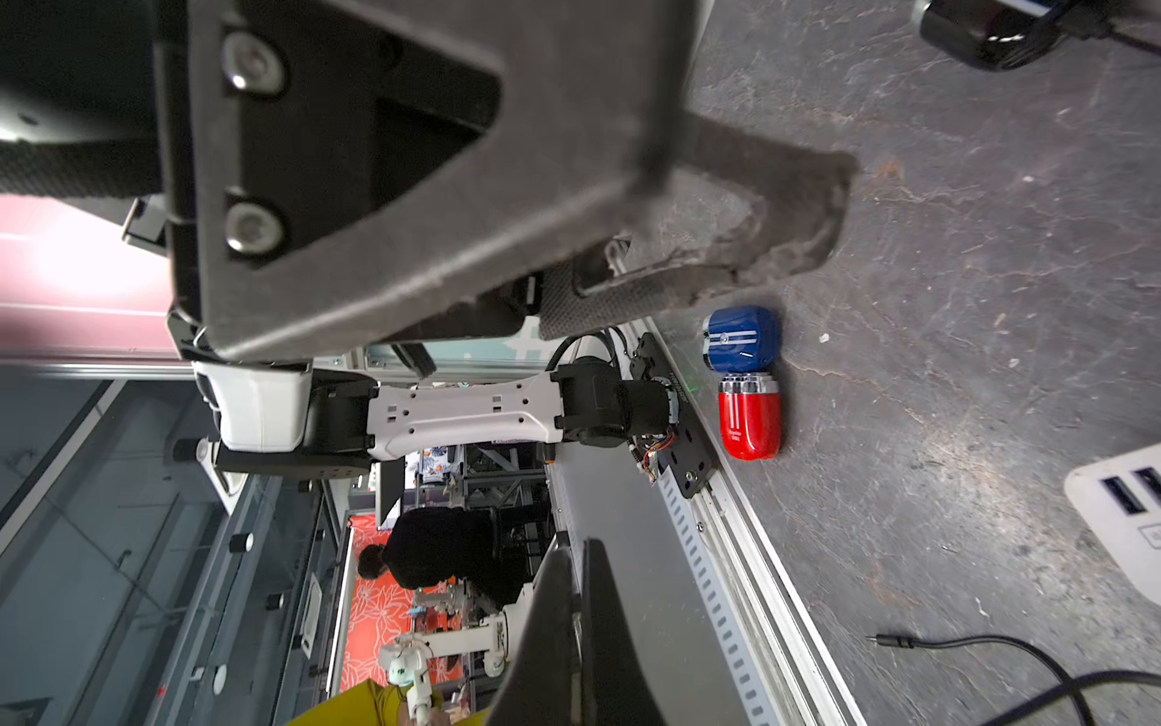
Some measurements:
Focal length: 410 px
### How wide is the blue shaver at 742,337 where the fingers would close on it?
6.7 centimetres

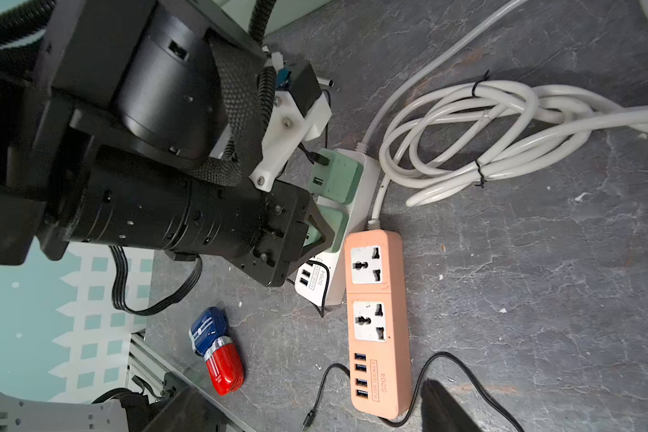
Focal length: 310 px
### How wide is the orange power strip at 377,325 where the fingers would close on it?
5.6 centimetres

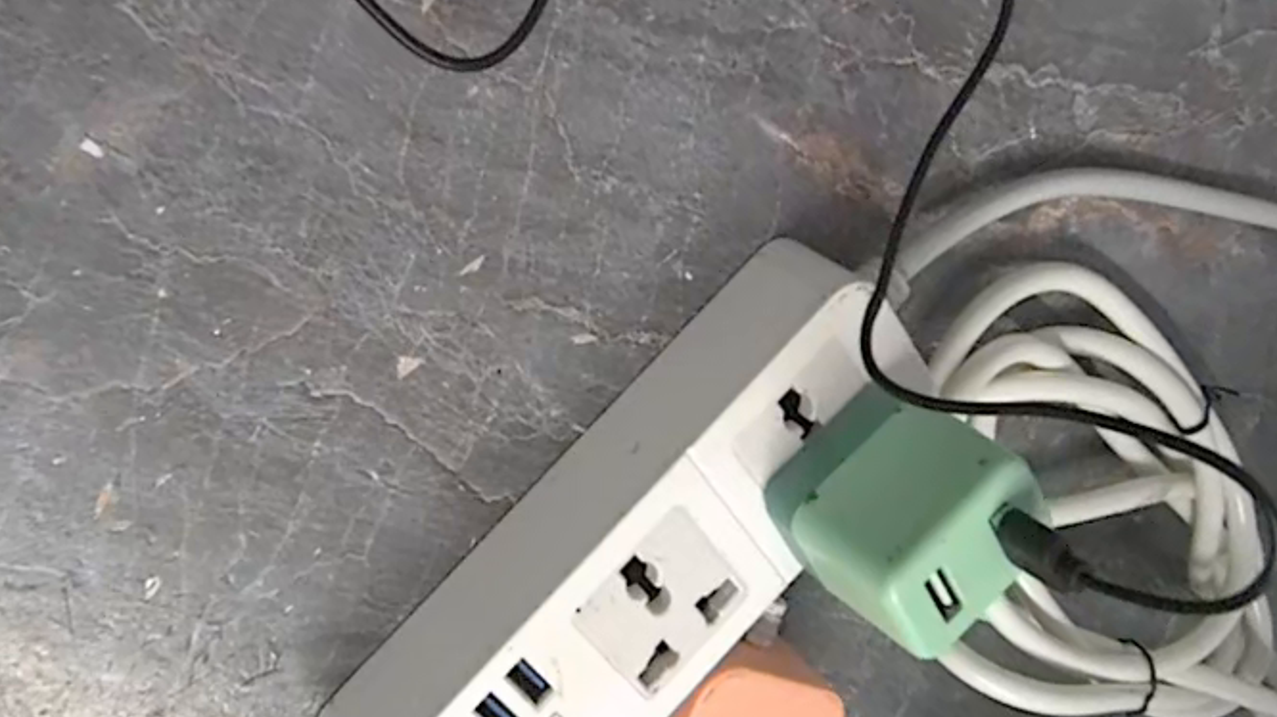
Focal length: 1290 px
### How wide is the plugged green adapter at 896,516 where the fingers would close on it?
5.2 centimetres

